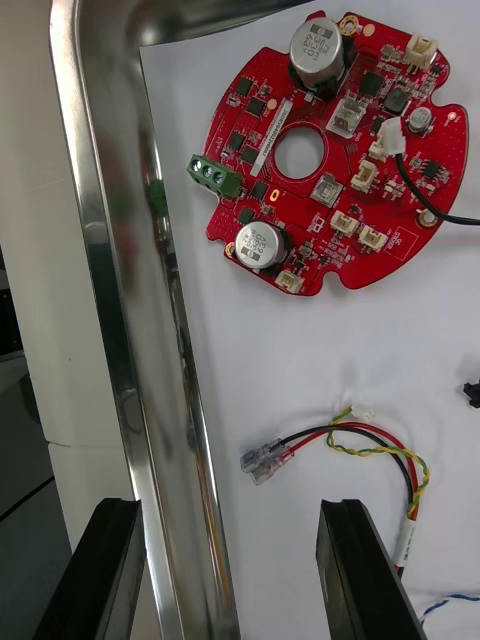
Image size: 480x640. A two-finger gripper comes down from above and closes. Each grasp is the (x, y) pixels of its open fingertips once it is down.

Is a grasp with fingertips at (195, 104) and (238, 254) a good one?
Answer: No

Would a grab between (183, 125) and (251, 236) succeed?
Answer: No

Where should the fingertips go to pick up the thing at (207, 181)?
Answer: [[201, 221], [234, 135]]

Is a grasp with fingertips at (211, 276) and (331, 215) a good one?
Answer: Yes

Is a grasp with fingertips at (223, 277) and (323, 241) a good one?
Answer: Yes

